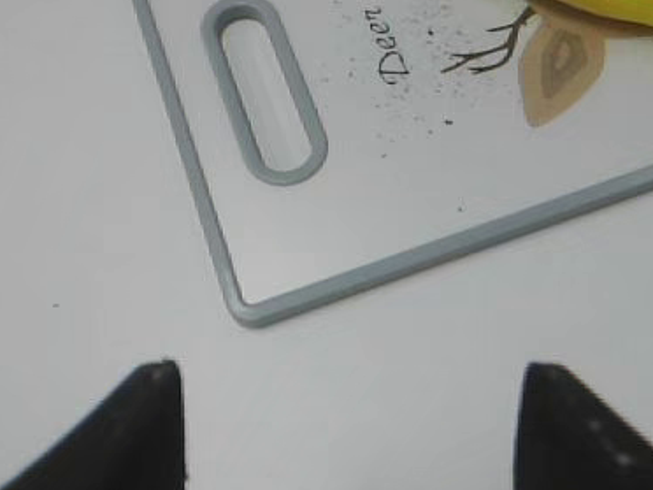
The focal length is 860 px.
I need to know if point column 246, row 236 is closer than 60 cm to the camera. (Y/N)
Y

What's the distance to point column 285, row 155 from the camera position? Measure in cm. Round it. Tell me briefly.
Point column 285, row 155 is at a depth of 41 cm.

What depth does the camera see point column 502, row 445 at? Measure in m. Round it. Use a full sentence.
Point column 502, row 445 appears at a camera distance of 0.36 m.

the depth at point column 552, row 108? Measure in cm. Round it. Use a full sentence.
Looking through the camera, point column 552, row 108 is about 41 cm away.

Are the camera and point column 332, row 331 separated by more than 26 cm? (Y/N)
Y

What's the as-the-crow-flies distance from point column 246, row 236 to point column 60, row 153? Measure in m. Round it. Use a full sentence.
The actual distance between point column 246, row 236 and point column 60, row 153 is close to 0.11 m.

